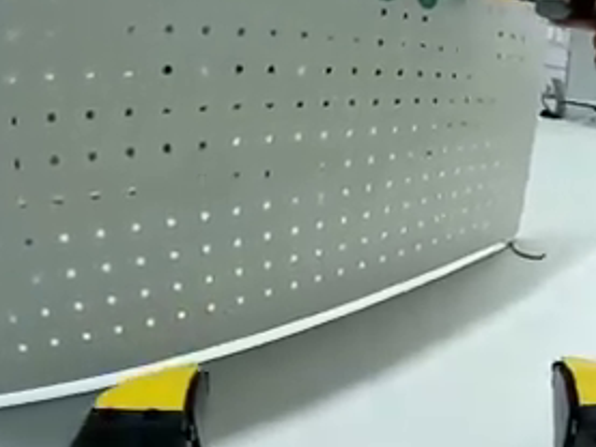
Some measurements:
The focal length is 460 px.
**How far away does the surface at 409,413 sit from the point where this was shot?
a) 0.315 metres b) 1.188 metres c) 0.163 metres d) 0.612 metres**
a

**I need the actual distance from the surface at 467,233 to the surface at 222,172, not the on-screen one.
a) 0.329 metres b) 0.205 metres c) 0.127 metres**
a

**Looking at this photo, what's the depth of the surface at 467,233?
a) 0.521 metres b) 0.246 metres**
a

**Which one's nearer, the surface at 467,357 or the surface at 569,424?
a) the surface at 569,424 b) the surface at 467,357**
a

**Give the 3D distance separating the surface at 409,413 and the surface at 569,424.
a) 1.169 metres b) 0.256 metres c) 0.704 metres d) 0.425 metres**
b

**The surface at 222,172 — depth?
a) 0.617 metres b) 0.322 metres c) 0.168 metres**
b

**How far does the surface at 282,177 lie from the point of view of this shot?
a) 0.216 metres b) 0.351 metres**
b

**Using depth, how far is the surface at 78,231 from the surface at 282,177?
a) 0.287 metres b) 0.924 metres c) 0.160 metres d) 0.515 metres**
c

